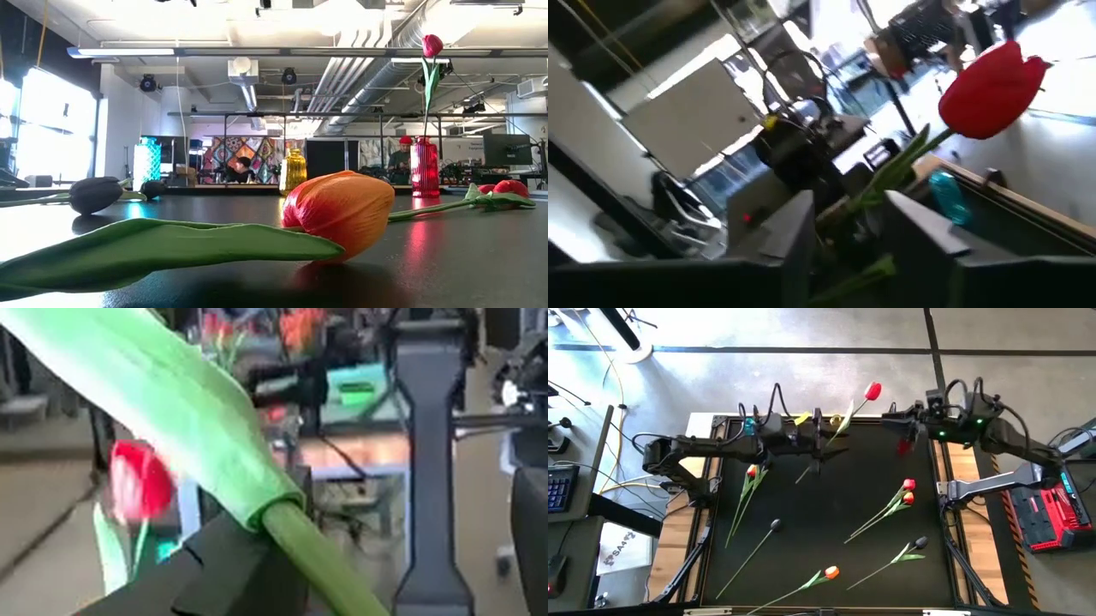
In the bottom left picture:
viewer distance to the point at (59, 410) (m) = 5.64
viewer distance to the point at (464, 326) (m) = 0.54
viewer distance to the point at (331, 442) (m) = 1.61
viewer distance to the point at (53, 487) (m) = 4.19
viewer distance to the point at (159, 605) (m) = 0.06
